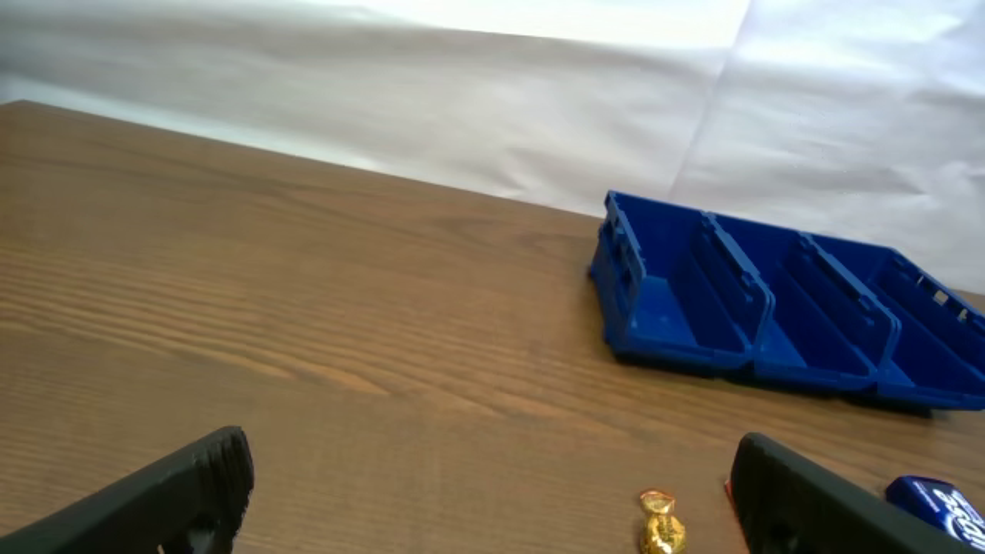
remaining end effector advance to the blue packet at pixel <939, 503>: 15.1 centimetres
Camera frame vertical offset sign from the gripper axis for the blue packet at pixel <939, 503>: down
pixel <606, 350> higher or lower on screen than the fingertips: higher
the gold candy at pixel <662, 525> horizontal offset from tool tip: 8.8 centimetres to the right
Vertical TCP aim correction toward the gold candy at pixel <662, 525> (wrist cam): down
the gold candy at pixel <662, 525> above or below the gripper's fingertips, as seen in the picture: below
